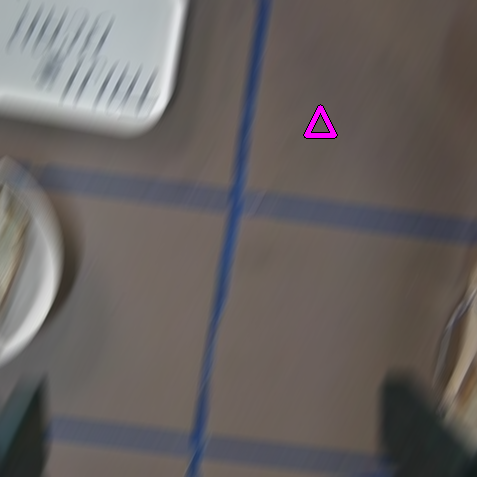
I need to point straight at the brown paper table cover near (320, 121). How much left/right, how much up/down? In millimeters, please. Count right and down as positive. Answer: (121, -83)
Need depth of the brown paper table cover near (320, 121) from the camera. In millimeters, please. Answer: 485
